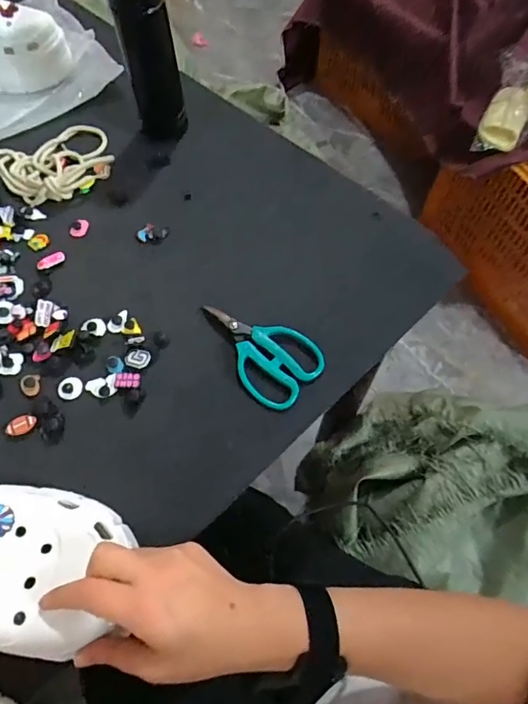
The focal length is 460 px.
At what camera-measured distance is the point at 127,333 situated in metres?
0.509

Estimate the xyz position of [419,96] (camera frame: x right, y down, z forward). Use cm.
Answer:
(49.7, -81.6, 147.3)

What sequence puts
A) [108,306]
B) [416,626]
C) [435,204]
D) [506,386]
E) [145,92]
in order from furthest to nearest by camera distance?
[435,204] > [506,386] > [145,92] > [108,306] > [416,626]

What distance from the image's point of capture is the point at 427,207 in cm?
145.6

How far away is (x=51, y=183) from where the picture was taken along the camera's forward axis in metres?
0.582

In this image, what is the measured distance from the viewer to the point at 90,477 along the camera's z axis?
1.429ft

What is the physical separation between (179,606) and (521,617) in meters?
0.245

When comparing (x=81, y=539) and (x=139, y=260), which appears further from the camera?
(x=139, y=260)

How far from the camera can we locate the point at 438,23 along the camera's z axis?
4.685 feet

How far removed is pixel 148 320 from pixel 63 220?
0.652 feet

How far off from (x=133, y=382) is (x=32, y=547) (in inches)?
7.09

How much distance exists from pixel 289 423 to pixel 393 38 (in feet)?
5.257

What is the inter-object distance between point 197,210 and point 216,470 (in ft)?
1.096

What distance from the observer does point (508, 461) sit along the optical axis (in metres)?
0.820

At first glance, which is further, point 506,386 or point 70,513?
point 506,386

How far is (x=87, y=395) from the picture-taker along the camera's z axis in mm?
478

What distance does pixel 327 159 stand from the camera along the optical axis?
1633mm

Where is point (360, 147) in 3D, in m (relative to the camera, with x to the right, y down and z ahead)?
(0.376, -0.794, 1.794)

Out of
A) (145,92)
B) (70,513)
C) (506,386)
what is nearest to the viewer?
(70,513)

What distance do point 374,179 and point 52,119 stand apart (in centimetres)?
119.0

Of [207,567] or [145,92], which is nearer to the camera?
[207,567]

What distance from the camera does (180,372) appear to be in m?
0.482

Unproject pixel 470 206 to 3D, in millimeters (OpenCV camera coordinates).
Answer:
(607, -427, 1358)
